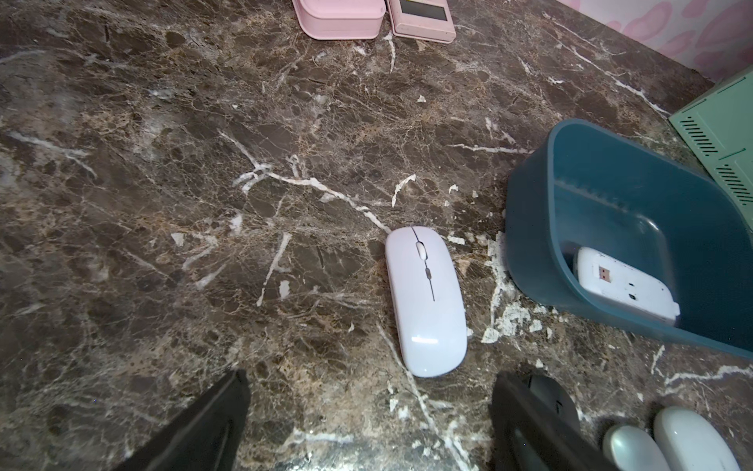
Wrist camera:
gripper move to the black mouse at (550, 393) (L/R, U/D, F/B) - right: 146 mm, down: 113 mm and forward: 71 mm
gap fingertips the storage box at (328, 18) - 297 mm
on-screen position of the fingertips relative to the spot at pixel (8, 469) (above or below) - above
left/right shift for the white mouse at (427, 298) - right: 45 mm
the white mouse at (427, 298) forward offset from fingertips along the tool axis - 95 mm
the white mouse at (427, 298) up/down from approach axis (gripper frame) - down: 42 mm
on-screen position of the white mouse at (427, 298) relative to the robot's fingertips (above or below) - above
